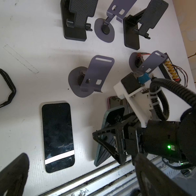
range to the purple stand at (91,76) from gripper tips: 0.181m
